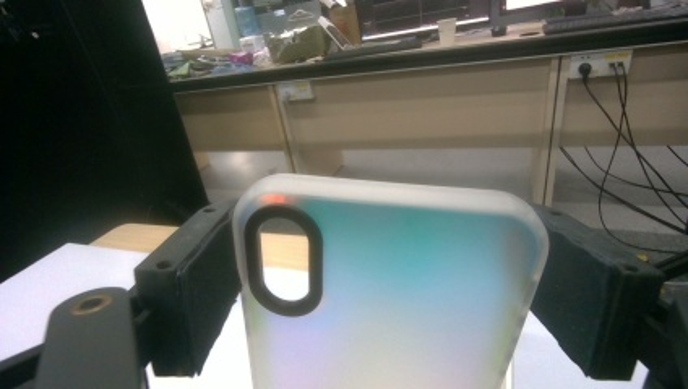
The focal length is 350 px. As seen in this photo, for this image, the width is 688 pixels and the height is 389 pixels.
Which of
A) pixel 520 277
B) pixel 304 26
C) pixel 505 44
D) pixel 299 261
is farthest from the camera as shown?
pixel 304 26

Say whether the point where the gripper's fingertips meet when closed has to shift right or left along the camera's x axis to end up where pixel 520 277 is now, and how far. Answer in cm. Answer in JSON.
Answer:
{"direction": "right", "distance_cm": 3.1}

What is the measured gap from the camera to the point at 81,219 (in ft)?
4.30

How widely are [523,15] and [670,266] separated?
1.16m

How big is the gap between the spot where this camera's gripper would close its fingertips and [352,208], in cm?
3.7

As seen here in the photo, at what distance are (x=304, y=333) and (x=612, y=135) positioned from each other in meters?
1.59

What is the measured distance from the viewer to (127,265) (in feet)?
1.67

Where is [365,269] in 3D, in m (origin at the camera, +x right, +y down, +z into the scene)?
(0.005, 0.017, 0.082)

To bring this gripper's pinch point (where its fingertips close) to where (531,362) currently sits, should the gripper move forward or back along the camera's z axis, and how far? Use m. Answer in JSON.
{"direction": "forward", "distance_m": 0.183}

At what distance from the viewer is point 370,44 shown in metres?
1.73

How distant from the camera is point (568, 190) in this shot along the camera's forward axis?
1696mm

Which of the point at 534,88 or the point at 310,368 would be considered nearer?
the point at 310,368

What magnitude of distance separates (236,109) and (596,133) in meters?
1.60

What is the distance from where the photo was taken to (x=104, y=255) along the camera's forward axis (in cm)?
54.4

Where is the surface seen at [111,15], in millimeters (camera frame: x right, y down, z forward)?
(-809, -625, 1216)

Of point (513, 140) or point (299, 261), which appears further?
point (513, 140)

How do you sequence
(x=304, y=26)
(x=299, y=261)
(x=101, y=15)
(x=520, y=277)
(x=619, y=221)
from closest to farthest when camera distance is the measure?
(x=520, y=277), (x=299, y=261), (x=101, y=15), (x=619, y=221), (x=304, y=26)

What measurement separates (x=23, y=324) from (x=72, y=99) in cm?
116.3

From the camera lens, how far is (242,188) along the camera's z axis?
7.564ft

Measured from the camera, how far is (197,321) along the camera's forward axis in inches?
2.94

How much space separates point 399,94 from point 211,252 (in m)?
1.53

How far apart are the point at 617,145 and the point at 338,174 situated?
4.721 feet

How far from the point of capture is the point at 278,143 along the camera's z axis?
184.2 centimetres

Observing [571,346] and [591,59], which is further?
[591,59]

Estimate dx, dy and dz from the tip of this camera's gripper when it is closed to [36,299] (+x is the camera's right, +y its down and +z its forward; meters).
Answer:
(-0.420, 0.133, 0.355)

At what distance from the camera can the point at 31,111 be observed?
1.16 m

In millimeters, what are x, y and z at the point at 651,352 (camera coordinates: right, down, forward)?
(60, 31, 69)
